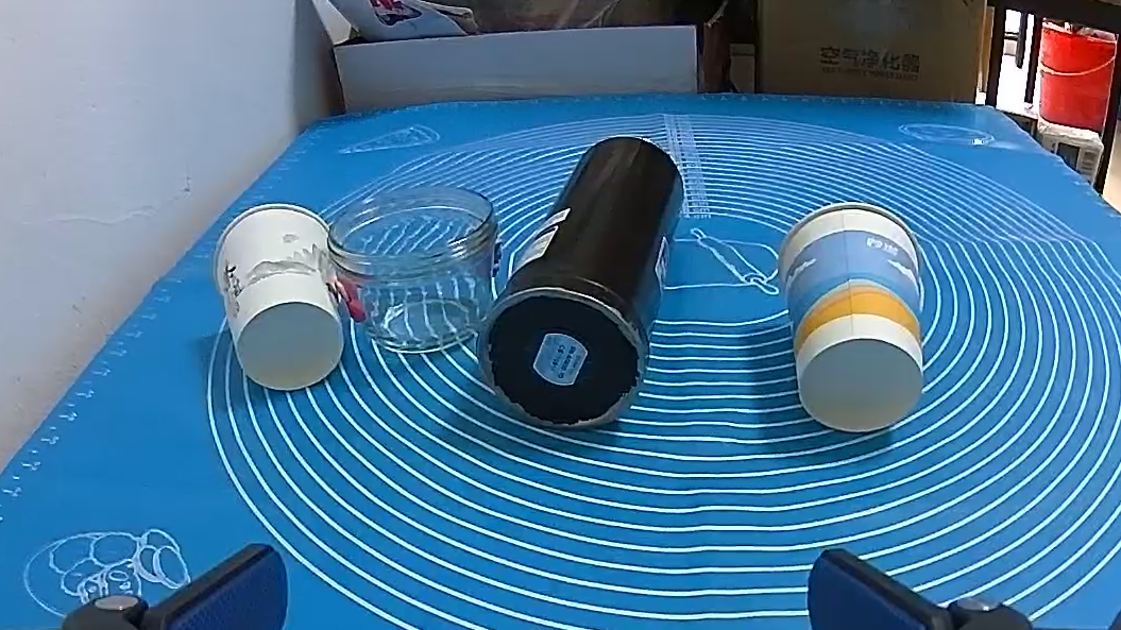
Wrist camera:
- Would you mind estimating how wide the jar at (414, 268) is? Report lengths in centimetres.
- about 8.2 centimetres
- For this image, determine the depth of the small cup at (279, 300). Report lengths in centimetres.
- about 34.8 centimetres
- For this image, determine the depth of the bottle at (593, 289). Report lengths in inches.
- about 12.1 inches
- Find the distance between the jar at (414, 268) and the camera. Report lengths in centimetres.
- about 37.9 centimetres
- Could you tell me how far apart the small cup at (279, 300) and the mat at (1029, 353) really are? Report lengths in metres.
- about 0.372 metres
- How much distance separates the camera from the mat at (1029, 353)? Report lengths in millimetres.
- about 358 millimetres
